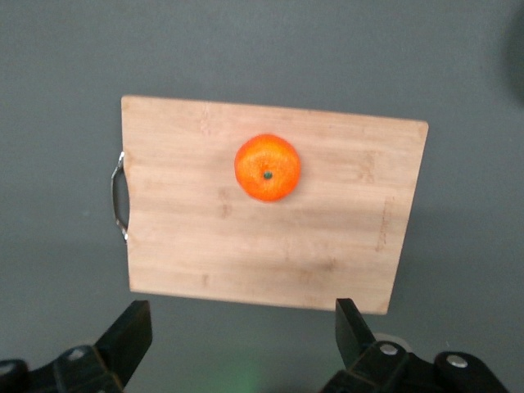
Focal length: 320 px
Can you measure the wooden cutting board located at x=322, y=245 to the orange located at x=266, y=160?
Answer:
About 139 mm
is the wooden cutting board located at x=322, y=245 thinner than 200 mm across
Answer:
No
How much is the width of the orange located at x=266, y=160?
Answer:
About 65 mm
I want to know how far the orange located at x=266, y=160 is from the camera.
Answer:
About 296 mm
